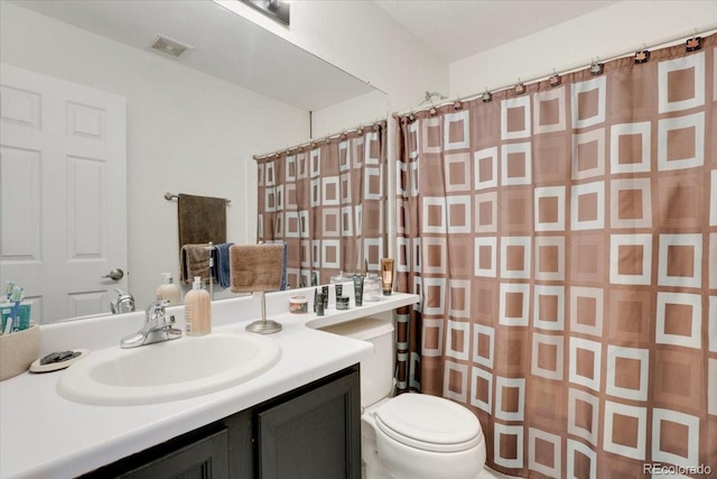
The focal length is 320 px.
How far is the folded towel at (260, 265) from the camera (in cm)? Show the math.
Opposite edges: (229, 268), (283, 268)
Physical size ≈ 17.7 cm
Size in the image = 283 − 229 = 54 px
Depth = focal length × physical size / size in the image = 320 × 17.7 / 54 = 104.9 cm
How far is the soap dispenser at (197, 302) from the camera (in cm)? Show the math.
Opposite edges: (197, 276), (198, 336)
Physical size ≈ 18.1 cm
Size in the image = √((198 − 197)² + (336 − 276)²) = 60 px
Depth = focal length × physical size / size in the image = 320 × 18.1 / 60 = 96.5 cm
